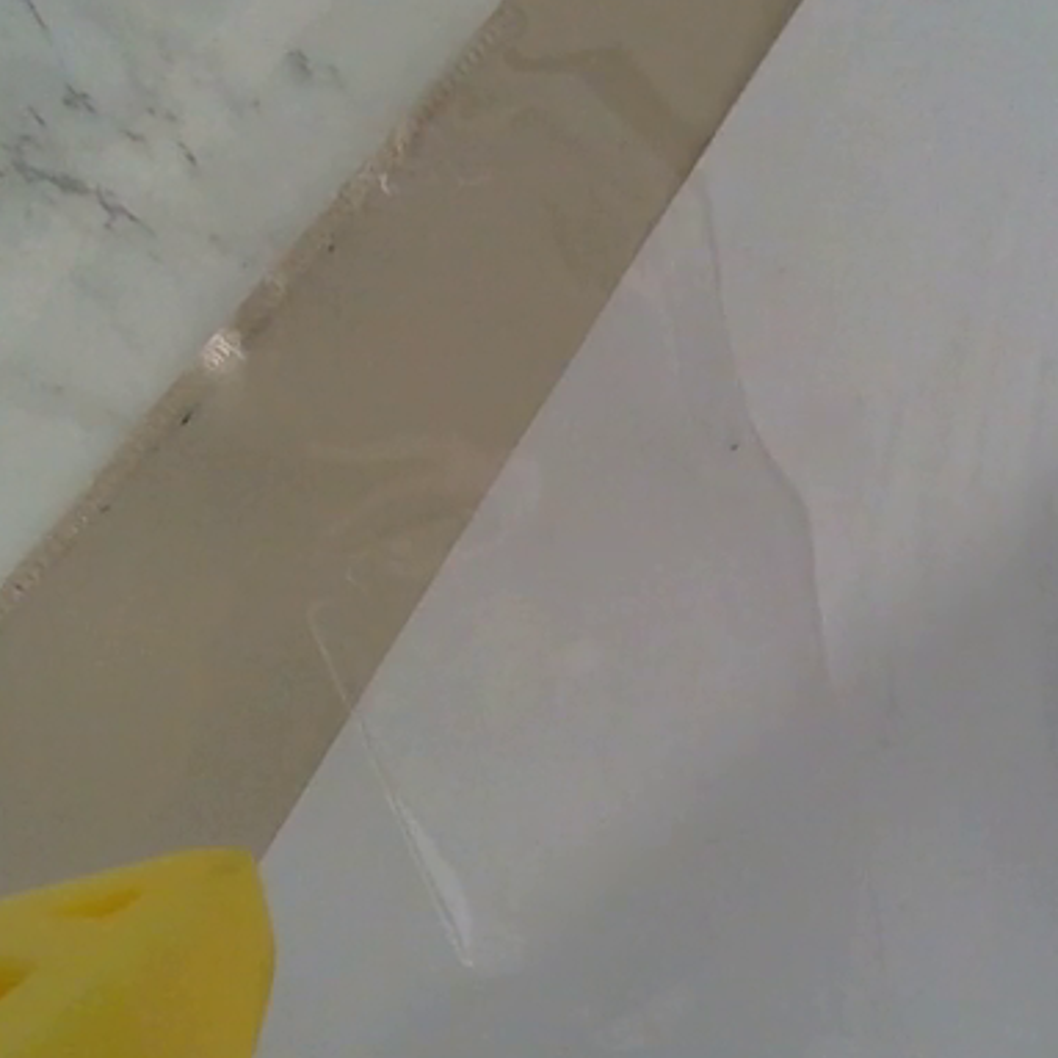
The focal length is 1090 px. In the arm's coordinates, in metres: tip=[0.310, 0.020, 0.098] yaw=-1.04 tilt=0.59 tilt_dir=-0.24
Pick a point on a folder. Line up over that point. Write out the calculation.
Folder: at (424, 415)
Going straight down, the gripper lands at: (454, 705)
Offset right in the image ≈ -0.005 m
Offset up in the image ≈ 0.046 m
Image right, in the arm's axes = (cos(yaw), sin(yaw)) = (cos(-1.04), sin(-1.04)) = (0.506, -0.862)
Image up, in the arm's axes = (-sin(yaw), cos(yaw)) = (0.862, 0.506)
Move = offset right * image right + offset up * image up = -0.005 * (0.506, -0.862) + 0.046 * (0.862, 0.506) = (0.037, 0.028) m
Goal = tip + move = (0.310, 0.020) + (0.037, 0.028) = (0.347, 0.048) m
Length of the move = sqrt(0.037^2 + 0.028^2) = 0.046 m
Lined up before moving (within 0.02 m)? 0.046 >= 0.02, so no
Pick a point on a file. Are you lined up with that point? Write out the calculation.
File: at (948, 470)
Going straight down, the gripper lands at: (454, 705)
Offset right in the image ≈ 0.095 m
Offset up in the image ≈ 0.037 m
Image right, in the arm's axes = (cos(yaw), sin(yaw)) = (cos(-1.04), sin(-1.04)) = (0.506, -0.862)
Image up, in the arm's axes = (-sin(yaw), cos(yaw)) = (0.862, 0.506)
Move = offset right * image right + offset up * image up = 0.095 * (0.506, -0.862) + 0.037 * (0.862, 0.506) = (0.080, -0.063) m
Goal = tip + move = (0.310, 0.020) + (0.080, -0.063) = (0.390, -0.043) m
Length of the move = sqrt(0.080^2 + (-0.063)^2) = 0.102 m
Lined up (within 0.02 m)? 0.102 >= 0.02, so no
